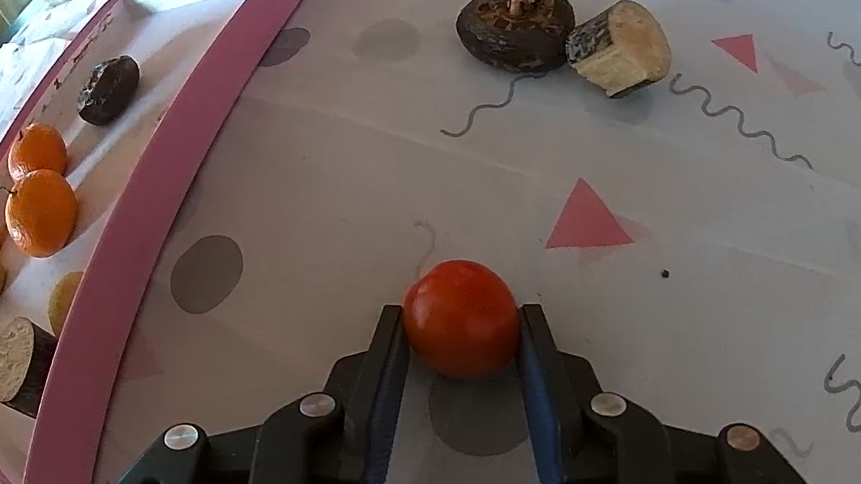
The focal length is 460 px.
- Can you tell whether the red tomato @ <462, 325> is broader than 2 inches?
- nope
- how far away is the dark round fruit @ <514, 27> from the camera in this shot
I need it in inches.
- 6.7 inches
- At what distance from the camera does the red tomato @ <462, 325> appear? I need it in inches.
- 4.1 inches
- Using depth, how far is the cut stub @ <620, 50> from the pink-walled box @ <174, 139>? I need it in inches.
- 6.7 inches
